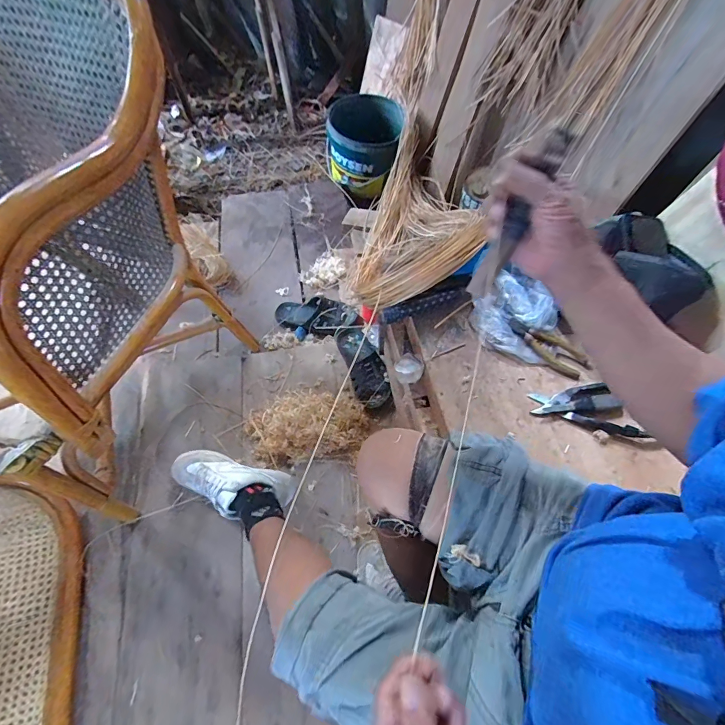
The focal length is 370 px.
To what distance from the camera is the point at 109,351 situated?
0.577 metres

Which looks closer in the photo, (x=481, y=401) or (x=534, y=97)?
(x=481, y=401)

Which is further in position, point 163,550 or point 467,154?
point 467,154

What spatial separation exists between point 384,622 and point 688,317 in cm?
64.3

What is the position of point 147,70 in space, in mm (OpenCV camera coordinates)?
(-269, -365, 465)

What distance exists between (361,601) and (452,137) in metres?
1.336

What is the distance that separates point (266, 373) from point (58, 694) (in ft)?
2.335

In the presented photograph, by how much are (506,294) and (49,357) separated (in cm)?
71.6

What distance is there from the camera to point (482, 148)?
1189mm

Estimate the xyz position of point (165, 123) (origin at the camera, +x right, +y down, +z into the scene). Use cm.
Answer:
(-101.2, -123.2, 191.7)

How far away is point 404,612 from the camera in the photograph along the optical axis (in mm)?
441

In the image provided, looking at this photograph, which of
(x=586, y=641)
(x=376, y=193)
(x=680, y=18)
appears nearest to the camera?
(x=586, y=641)

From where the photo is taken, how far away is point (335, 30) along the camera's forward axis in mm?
1839

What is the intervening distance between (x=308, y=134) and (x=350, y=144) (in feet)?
2.117

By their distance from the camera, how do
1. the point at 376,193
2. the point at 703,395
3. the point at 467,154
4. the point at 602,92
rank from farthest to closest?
the point at 376,193
the point at 467,154
the point at 602,92
the point at 703,395

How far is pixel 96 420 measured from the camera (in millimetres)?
556

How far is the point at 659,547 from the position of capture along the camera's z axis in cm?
30.5

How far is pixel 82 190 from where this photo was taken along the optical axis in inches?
17.45

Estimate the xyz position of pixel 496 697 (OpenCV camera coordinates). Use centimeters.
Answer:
(12.3, 30.8, 34.1)

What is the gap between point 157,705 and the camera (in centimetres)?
66.8

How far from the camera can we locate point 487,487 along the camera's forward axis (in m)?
0.447

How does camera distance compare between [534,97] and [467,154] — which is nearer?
[534,97]

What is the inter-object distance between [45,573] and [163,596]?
0.230 m
